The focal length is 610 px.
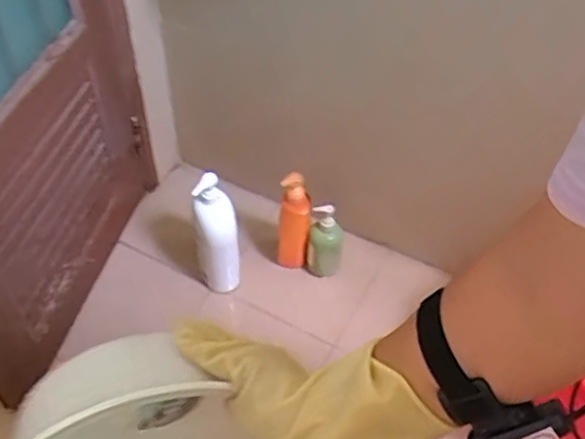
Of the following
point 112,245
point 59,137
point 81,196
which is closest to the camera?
point 59,137

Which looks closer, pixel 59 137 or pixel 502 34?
pixel 59 137

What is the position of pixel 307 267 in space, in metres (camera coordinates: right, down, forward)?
(0.034, 0.110, 1.394)

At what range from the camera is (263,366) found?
486 mm

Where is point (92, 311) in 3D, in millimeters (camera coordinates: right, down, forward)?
(-420, 193, 1273)

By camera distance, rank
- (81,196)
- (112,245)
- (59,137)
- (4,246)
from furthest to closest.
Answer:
(112,245), (81,196), (59,137), (4,246)

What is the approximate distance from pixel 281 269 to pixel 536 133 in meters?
0.671

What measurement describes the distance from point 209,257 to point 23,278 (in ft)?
1.240

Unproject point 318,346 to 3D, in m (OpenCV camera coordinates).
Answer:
(0.055, 0.266, 1.273)

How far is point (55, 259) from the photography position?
3.906 feet

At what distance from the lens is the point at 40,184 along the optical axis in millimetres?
1101

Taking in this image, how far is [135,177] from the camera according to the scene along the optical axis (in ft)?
4.864

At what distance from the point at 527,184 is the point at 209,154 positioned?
80.6 centimetres

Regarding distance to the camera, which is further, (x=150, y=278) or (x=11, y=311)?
(x=150, y=278)

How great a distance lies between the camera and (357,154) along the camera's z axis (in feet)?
4.555

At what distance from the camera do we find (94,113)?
49.40 inches

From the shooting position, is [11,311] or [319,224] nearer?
[11,311]

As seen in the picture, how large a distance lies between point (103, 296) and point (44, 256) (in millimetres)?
189

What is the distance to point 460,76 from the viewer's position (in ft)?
4.338

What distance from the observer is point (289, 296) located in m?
1.340

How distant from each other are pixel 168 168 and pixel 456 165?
2.434 feet

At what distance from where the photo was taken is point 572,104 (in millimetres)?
1407

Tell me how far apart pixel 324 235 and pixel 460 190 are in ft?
1.180
